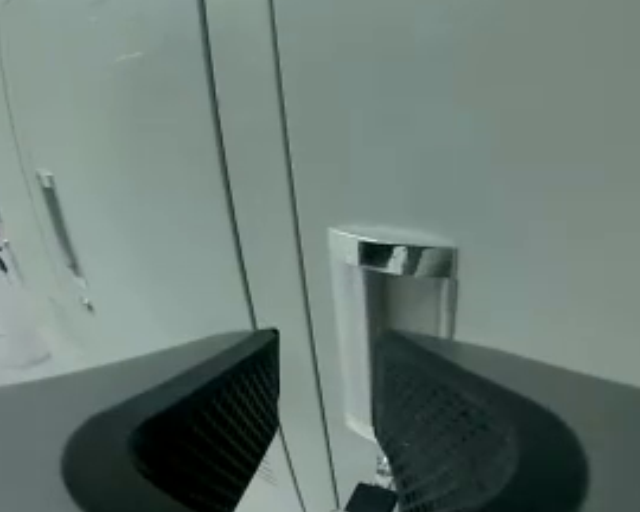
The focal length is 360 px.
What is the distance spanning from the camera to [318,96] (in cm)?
10.3

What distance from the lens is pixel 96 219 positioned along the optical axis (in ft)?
0.740

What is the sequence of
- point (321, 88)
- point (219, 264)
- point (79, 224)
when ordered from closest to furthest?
point (321, 88), point (219, 264), point (79, 224)

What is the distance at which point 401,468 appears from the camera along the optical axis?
106 mm

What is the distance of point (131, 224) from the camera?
0.654 ft

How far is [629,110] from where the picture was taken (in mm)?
64

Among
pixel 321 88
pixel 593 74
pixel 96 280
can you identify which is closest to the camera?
pixel 593 74

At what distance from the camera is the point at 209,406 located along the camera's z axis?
8.1 cm

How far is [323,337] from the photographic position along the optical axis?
6.18 inches

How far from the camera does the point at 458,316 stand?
4.77 inches

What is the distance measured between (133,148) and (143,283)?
95mm

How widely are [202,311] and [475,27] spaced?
0.184 metres

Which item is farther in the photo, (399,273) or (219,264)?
(219,264)

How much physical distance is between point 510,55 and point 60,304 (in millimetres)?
487

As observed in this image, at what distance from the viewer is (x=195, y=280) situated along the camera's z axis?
0.188m

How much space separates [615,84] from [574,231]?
0.130 feet

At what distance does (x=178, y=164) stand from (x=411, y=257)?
10.7 cm

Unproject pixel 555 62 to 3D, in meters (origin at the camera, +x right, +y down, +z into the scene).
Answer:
(0.057, -0.043, 0.067)

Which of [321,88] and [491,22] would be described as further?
[321,88]

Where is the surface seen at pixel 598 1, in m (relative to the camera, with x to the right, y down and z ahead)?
(0.064, -0.053, 0.055)

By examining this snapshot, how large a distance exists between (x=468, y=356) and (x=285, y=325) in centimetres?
8.8

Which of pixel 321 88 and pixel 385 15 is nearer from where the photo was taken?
pixel 385 15

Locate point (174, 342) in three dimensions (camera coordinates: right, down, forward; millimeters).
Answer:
(-96, 60, 240)
